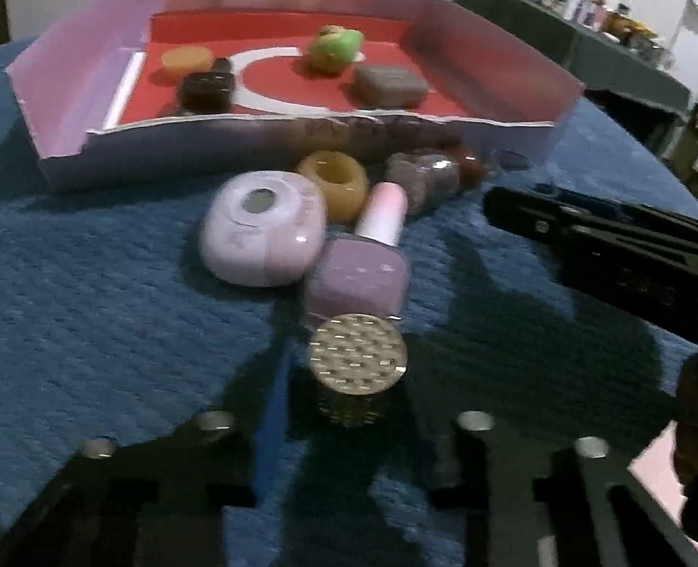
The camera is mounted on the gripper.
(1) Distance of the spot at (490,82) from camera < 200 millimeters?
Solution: No
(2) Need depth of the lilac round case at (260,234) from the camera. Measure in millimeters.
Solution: 131 millimeters
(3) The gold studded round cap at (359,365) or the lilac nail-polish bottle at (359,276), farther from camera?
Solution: The lilac nail-polish bottle
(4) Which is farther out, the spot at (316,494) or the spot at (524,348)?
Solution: The spot at (524,348)
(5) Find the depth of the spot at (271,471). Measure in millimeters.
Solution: 80 millimeters
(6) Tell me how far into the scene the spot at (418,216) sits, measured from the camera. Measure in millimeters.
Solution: 188 millimeters
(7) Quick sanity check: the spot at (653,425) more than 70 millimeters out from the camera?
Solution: Yes
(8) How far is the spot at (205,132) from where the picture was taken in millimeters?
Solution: 144 millimeters
